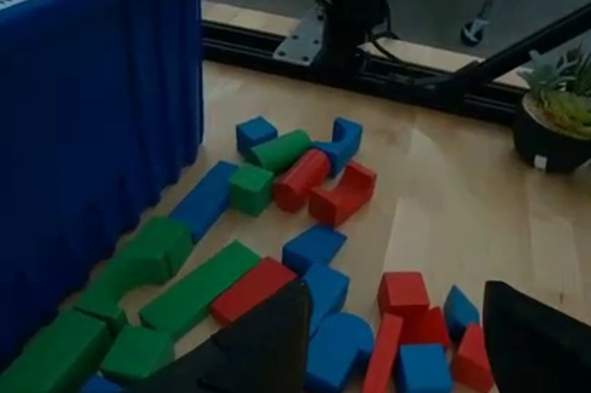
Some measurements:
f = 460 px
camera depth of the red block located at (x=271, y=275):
34 centimetres.
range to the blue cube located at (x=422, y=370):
29 centimetres.
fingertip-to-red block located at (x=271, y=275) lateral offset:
Left: 8 centimetres.
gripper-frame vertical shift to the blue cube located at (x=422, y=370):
Down: 13 centimetres.
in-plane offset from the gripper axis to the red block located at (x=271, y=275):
Left: 8 centimetres / down: 10 centimetres.
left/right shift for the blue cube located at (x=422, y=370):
Right: 3 centimetres.
